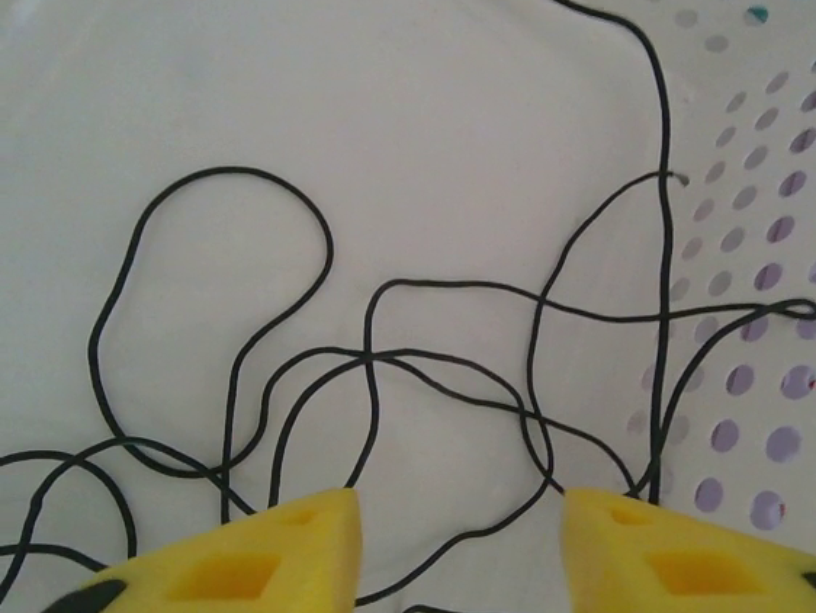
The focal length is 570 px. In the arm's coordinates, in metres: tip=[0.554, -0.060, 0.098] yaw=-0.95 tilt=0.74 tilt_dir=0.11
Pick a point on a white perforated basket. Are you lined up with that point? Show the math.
White perforated basket: pixel (363, 68)
Where the gripper would land if lowered vertically: (357, 472)
Offset right in the picture ≈ -0.002 m
Offset up in the picture ≈ 0.116 m
Picture right, in the arm's axes = (cos(yaw), sin(yaw)) = (cos(-0.95), sin(-0.95)) = (0.582, -0.813)
Picture up, in the arm's axes = (-sin(yaw), cos(yaw)) = (0.813, 0.582)
Move = offset right × picture right + offset up × picture up = -0.002 × (0.582, -0.813) + 0.116 × (0.813, 0.582) = (0.093, 0.069) m
Goal = tip + move = (0.554, -0.060) + (0.093, 0.069) = (0.647, 0.009) m
Distance to move = √(0.093² + 0.069²) = 0.116 m
Lined up (within 0.02 m)? 0.116 ≥ 0.02, so no
